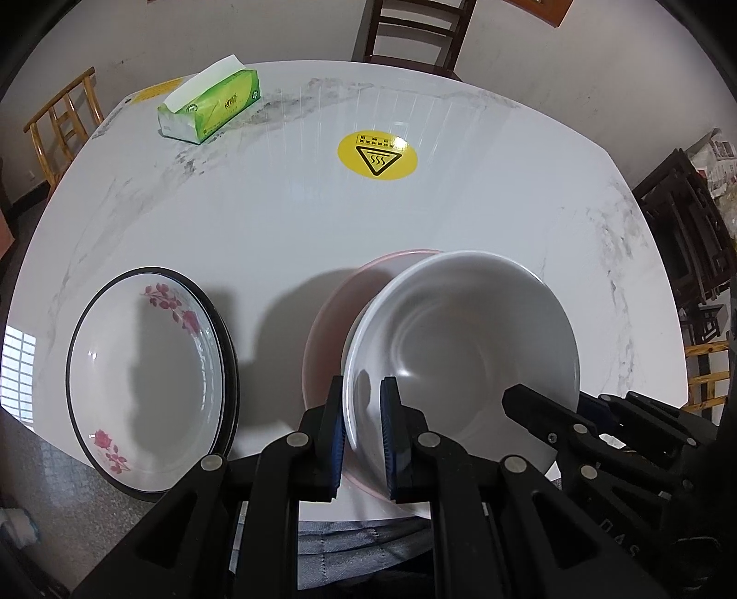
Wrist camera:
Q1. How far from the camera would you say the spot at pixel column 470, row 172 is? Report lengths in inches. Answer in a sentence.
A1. The spot at pixel column 470, row 172 has a depth from the camera of 12.7 in.

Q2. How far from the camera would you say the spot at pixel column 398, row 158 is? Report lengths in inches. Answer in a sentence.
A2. The spot at pixel column 398, row 158 has a depth from the camera of 12.2 in.

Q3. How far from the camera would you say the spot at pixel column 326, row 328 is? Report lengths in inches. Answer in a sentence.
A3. The spot at pixel column 326, row 328 has a depth from the camera of 6.3 in.

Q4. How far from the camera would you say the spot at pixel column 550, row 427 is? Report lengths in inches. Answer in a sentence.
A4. The spot at pixel column 550, row 427 has a depth from the camera of 3.9 in.

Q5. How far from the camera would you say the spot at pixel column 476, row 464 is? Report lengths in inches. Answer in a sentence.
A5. The spot at pixel column 476, row 464 has a depth from the camera of 2.8 in.

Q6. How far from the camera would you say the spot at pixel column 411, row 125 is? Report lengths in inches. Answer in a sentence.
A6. The spot at pixel column 411, row 125 has a depth from the camera of 13.4 in.

